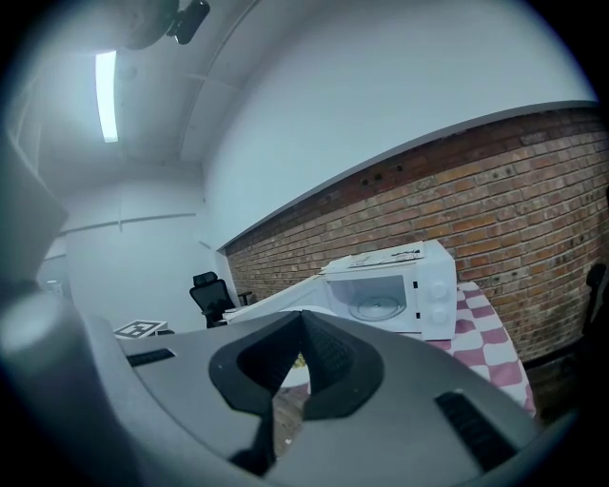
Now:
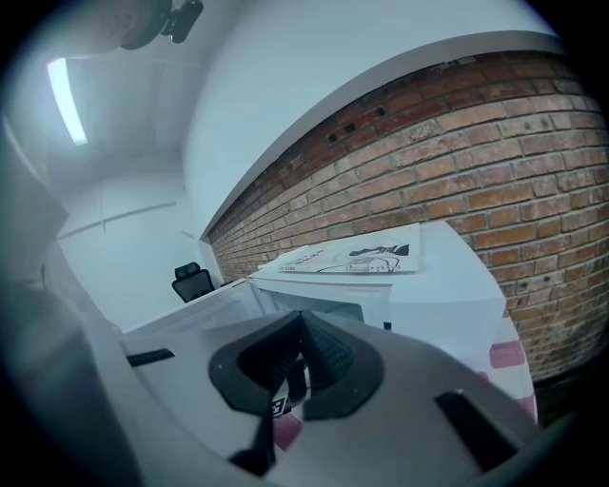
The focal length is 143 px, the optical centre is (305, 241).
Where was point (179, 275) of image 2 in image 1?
[197, 283]
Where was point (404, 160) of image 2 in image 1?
[413, 202]
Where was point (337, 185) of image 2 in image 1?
[366, 215]
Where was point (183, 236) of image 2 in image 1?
[199, 246]
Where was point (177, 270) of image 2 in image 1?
[195, 278]
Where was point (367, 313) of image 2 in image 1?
[406, 278]
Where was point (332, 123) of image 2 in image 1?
[365, 172]
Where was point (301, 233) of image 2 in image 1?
[334, 248]
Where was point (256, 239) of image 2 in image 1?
[287, 252]
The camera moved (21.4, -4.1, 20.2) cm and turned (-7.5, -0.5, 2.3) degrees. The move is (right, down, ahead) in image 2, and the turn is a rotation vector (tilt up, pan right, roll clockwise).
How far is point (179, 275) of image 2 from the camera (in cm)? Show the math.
Match in image 1: (197, 283)
Lens distortion: too large to triangulate
Depth ≈ 144.7 cm
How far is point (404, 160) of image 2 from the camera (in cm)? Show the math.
Match in image 1: (413, 202)
Lens distortion: too large to triangulate
Depth ≈ 34.8 cm
